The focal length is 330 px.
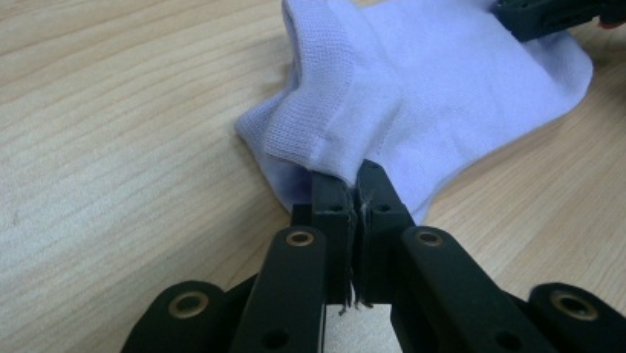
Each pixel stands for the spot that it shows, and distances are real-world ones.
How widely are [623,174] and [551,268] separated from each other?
8.4 centimetres

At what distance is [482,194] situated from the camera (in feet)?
0.476

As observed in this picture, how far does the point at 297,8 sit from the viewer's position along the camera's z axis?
108 millimetres

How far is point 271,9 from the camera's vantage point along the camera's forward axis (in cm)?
15.2

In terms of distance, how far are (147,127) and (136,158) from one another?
0.012 m

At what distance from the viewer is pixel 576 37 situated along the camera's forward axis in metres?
0.216

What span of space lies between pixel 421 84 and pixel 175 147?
0.100 meters

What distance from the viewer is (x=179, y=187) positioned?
0.366ft

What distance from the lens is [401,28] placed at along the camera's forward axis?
0.152m

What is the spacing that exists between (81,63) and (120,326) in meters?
0.092

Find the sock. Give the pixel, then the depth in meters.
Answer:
[450, 84], 0.142 meters

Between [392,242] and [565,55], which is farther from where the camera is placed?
[565,55]

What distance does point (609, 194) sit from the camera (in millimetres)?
168

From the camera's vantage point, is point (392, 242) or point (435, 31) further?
point (435, 31)

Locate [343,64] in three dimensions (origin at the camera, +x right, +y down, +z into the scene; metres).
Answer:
(0.009, -0.035, 0.102)

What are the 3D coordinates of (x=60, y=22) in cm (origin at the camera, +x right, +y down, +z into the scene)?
(-9.4, -5.7, 12.2)

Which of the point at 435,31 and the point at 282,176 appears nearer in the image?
the point at 282,176

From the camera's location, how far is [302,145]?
9.4 cm
